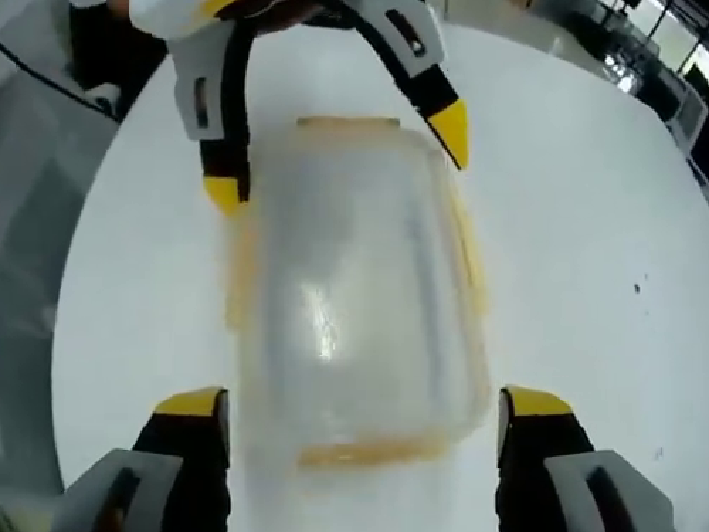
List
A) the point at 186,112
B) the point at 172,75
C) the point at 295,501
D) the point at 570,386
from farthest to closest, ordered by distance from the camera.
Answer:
the point at 172,75 → the point at 570,386 → the point at 295,501 → the point at 186,112

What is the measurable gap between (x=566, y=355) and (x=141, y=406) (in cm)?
33.4

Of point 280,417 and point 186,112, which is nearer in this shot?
point 186,112

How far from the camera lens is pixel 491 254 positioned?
0.224m

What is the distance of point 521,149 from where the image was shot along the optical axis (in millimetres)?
275

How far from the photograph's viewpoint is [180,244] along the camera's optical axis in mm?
207

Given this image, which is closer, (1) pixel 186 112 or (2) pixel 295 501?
(1) pixel 186 112

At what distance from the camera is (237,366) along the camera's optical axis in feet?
0.592

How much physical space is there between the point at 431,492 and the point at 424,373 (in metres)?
0.090

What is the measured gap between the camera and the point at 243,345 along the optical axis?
18.5 centimetres

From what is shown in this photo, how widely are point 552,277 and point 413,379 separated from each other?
15.3 cm

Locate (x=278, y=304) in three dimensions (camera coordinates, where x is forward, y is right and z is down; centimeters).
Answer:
(19.5, -5.0, 2.6)

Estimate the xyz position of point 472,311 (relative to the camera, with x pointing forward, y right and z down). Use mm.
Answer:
(205, 85, 34)

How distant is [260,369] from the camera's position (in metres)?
0.180

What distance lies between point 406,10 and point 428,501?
0.276m

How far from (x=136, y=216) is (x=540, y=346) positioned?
14.04 inches

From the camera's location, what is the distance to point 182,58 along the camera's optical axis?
94 mm

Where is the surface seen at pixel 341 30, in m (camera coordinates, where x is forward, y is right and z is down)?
(0.340, -0.022, -0.343)

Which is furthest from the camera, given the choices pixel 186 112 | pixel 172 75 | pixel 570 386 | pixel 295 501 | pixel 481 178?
pixel 172 75

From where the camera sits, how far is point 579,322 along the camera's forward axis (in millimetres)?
208

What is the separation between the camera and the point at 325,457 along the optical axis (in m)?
0.164

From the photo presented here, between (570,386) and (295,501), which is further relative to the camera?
(570,386)

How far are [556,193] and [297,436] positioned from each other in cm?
32.1
